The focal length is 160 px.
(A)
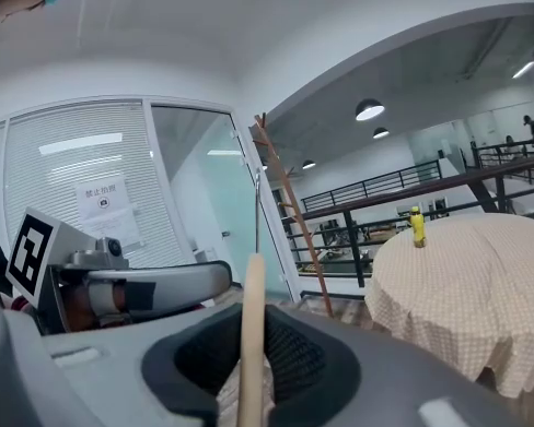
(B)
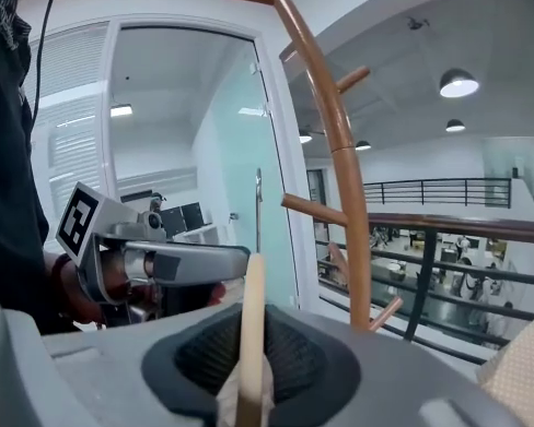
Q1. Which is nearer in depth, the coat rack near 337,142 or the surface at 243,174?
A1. the coat rack near 337,142

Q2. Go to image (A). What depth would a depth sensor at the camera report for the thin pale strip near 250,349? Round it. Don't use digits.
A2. eight centimetres

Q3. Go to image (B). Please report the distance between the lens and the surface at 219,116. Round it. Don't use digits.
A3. one hundred seventy centimetres

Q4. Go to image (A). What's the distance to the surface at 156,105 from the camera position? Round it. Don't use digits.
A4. one hundred fourteen centimetres

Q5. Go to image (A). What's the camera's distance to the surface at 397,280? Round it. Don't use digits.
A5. fifty-six centimetres

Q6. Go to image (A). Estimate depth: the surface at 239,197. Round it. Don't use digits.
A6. two hundred four centimetres

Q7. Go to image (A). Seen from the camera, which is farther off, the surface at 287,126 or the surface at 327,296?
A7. the surface at 287,126

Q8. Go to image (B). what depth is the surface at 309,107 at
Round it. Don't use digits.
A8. three hundred ninety-three centimetres

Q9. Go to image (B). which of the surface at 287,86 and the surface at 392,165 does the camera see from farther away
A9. the surface at 392,165

